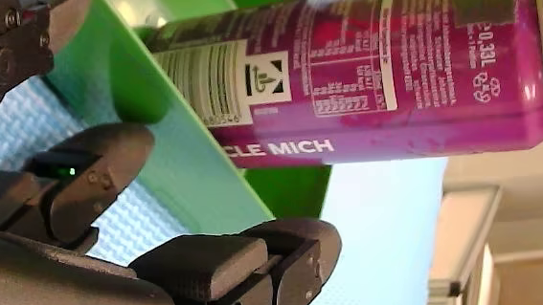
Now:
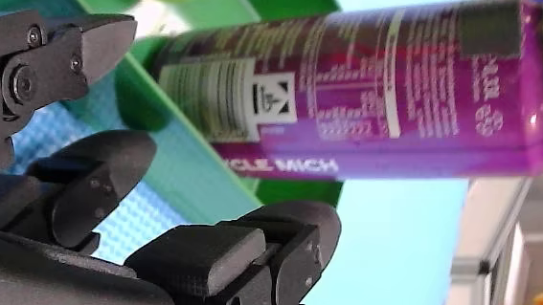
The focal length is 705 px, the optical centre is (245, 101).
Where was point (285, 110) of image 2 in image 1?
[279, 90]
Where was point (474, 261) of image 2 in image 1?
[445, 283]
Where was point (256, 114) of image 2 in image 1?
[249, 96]
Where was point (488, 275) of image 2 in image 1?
[459, 297]
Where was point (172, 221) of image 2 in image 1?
[160, 216]
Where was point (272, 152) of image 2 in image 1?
[266, 135]
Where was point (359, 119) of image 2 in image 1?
[355, 93]
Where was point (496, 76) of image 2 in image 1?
[491, 42]
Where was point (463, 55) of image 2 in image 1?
[457, 24]
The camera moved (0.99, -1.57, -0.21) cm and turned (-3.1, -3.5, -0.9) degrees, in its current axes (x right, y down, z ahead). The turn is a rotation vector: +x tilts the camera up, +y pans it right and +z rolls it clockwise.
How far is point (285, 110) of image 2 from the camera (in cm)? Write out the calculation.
Match in image 1: (279, 90)
Lens distortion: small
Without the rotation = (279, 90) rotated by (3.1, 3.5, 0.9) degrees = (323, 53)
Shift in y = 53 − 110 = -57 px
Pixels from centre = 53 − 101 = -48 px
Depth = (focal length × move down − pixels from centre × move ahead) / shift = (705 × (-1.57) − (-48) × (-0.21)) / (-57) = (-1106.85 − 10.08) / (-57) = -1116.93 / (-57) = 19.6 cm
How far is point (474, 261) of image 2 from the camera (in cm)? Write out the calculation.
Match in image 1: (445, 283)
Lens distortion: too large to triangulate
Depth ≈ 108.0 cm
